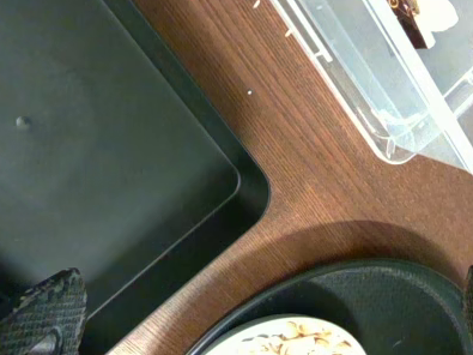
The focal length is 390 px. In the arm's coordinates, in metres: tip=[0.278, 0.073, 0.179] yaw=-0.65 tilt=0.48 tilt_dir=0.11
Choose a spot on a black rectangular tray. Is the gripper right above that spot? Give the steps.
Black rectangular tray: pixel (76, 166)
Going straight down, the gripper lands at: (181, 164)
Offset right in the image ≈ -0.066 m
Offset up in the image ≈ 0.003 m
Image right, in the arm's axes = (cos(yaw), sin(yaw)) = (cos(-0.65), sin(-0.65)) = (0.796, -0.605)
Image up, in the arm's axes = (-sin(yaw), cos(yaw)) = (0.605, 0.796)
Move = offset right × image right + offset up × image up = -0.066 × (0.796, -0.605) + 0.003 × (0.605, 0.796) = (-0.051, 0.042) m
Goal = tip + move = (0.278, 0.073) + (-0.051, 0.042) = (0.227, 0.115) m
Length of the move = √((-0.051)² + 0.042²) = 0.066 m
Lined up (within 0.02 m)? 0.066 ≥ 0.02, so no
